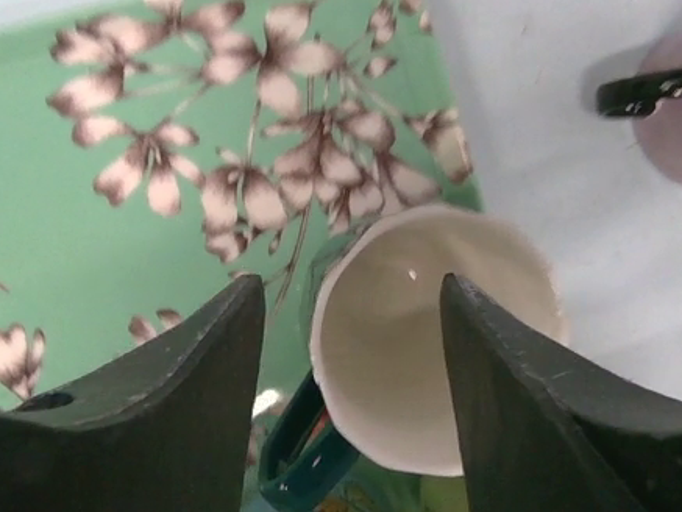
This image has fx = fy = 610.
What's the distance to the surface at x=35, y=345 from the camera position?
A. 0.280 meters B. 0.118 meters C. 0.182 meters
A. 0.280 meters
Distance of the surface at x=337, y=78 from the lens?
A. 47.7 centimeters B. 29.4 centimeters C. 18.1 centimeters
B. 29.4 centimeters
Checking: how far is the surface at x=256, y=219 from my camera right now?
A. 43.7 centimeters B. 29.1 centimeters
B. 29.1 centimeters
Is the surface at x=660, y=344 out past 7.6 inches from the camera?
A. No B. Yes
B. Yes
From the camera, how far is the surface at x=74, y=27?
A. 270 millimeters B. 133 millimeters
A. 270 millimeters
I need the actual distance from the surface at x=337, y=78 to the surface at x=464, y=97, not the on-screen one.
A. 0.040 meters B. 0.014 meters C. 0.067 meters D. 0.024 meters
C. 0.067 meters
